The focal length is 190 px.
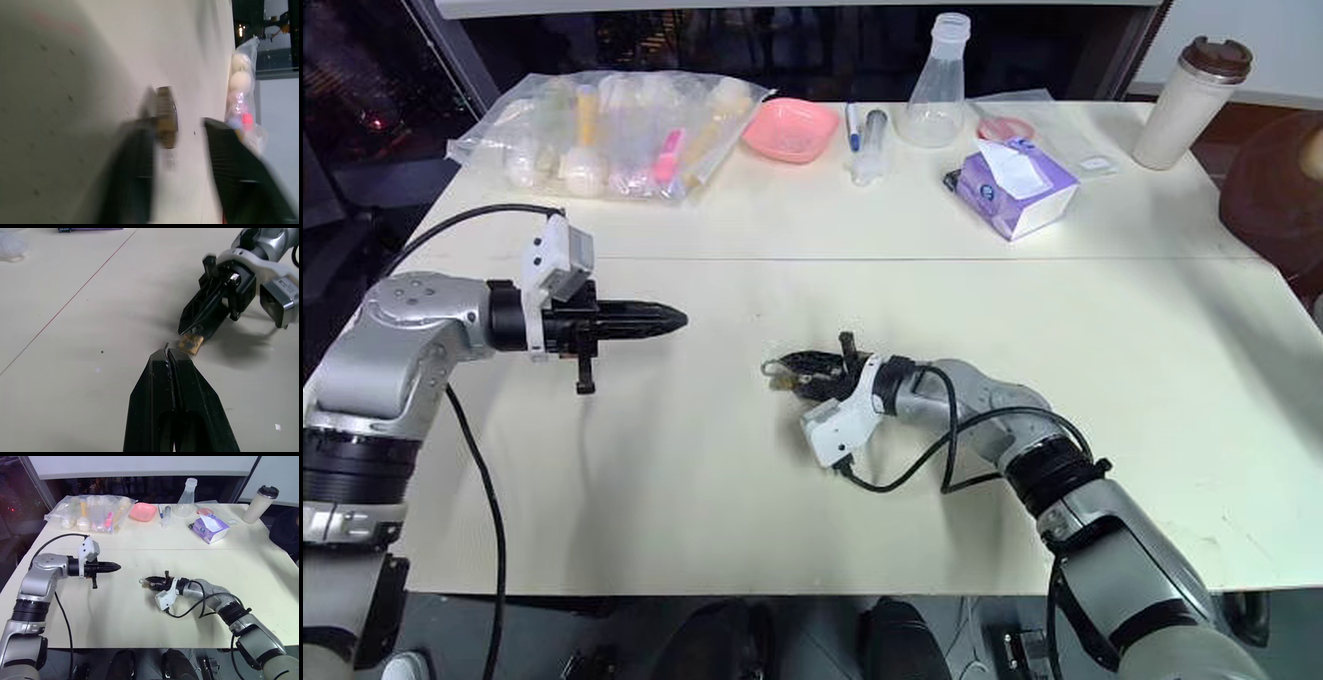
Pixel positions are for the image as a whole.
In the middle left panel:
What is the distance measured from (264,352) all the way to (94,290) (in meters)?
0.248

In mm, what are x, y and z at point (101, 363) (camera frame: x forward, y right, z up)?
(200, -53, -25)

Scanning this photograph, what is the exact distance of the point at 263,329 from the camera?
235mm

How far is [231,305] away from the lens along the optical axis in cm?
20.6

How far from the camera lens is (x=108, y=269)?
0.318 meters

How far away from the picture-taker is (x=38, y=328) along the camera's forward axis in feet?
0.769

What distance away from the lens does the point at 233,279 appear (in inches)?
7.23

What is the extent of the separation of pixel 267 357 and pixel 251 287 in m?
0.083

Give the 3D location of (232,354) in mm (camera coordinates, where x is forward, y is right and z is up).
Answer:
(210, 95, -16)

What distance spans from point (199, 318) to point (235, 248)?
91mm

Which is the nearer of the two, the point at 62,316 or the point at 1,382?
the point at 1,382

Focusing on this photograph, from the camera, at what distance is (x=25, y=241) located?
380mm

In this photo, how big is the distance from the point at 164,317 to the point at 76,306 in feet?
0.415

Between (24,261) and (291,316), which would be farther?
(24,261)

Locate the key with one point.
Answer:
(165, 346)

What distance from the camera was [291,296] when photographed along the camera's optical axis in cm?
16.4

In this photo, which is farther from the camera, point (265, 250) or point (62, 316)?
point (62, 316)

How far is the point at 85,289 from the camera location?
284 millimetres
